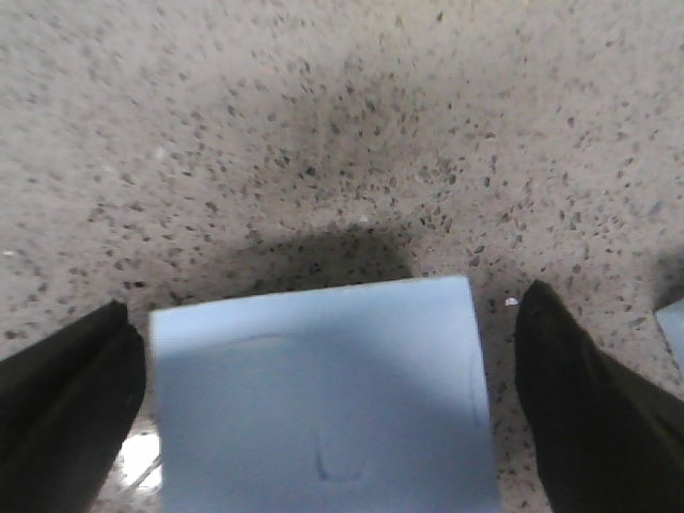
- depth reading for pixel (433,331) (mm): 96
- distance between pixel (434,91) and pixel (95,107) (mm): 104
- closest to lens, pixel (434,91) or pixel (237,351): pixel (237,351)
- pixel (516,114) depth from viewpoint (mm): 164
